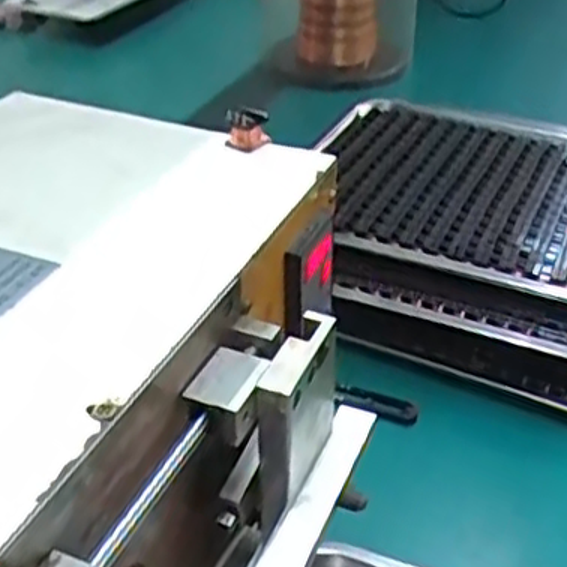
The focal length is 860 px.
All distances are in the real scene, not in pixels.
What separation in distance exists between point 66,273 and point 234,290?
0.239 feet

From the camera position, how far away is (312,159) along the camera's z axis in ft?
1.53

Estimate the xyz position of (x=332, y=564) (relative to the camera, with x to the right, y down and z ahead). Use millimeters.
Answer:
(30, 171, 523)

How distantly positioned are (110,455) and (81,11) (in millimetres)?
1117

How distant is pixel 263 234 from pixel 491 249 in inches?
13.53

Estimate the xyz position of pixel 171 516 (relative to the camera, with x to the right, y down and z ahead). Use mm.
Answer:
(-48, 102, 379)

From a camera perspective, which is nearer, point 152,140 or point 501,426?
point 152,140

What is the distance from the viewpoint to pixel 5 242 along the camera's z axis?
0.40 m

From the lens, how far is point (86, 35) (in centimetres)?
133.2

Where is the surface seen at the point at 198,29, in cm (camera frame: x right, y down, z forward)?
(-15.1, -45.7, 155.0)

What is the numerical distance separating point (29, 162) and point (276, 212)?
138mm

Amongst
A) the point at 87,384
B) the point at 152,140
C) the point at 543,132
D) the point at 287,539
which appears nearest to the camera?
the point at 87,384

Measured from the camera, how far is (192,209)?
43.0 cm

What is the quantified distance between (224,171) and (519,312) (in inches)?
11.45

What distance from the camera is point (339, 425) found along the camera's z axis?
0.44 metres

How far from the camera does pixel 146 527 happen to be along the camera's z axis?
0.36 m

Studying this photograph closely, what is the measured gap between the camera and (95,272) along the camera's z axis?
381mm

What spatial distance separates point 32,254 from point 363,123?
0.59 meters

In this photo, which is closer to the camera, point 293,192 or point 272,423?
point 272,423

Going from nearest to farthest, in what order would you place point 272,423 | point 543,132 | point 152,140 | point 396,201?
point 272,423 → point 152,140 → point 396,201 → point 543,132

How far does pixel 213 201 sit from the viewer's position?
1.418ft

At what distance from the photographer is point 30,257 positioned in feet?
1.27

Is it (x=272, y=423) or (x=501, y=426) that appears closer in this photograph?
(x=272, y=423)
